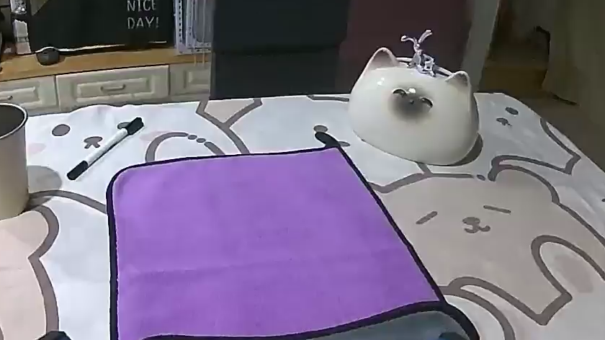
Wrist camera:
(1) Hooking the white cat-shaped ceramic and towing it rightward across the picture would take it which way, away from the centre or toward the centre?
Solution: Away from the centre
(2) If a marble started at the white cat-shaped ceramic and rolled straight toward the left edge of the photo, would it cross the photo's centre line?
Solution: Yes
